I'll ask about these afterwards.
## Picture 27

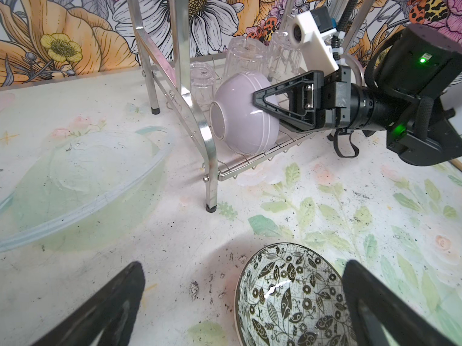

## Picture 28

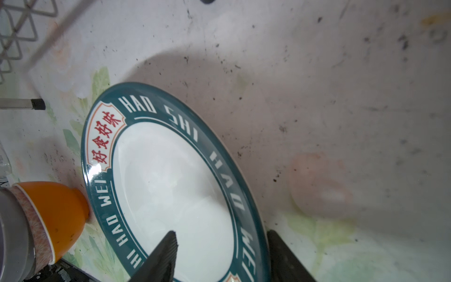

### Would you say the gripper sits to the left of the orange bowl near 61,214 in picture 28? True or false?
False.

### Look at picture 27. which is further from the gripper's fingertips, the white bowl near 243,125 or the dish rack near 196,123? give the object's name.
The white bowl.

